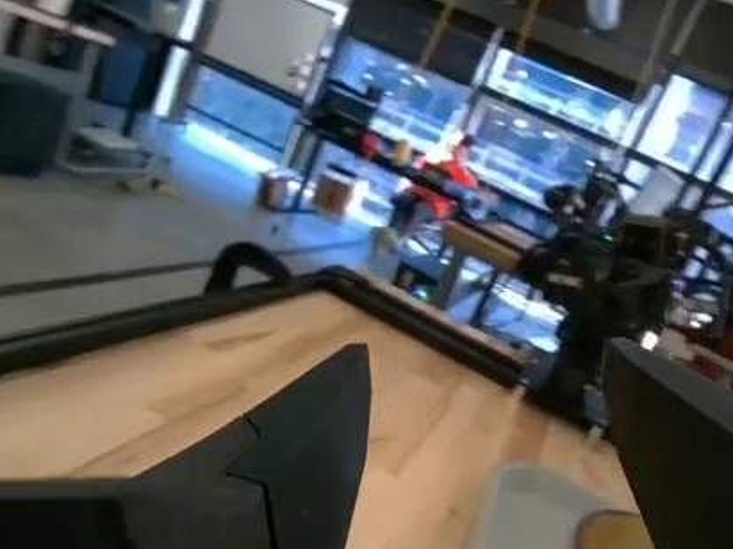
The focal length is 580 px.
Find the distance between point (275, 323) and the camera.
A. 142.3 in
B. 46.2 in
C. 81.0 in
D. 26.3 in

D

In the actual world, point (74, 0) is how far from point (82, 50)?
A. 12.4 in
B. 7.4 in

A

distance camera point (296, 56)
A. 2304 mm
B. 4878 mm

B

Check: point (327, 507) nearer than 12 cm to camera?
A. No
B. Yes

B

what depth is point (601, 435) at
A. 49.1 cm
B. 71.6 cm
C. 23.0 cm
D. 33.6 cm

B

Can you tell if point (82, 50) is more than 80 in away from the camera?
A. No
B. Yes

B

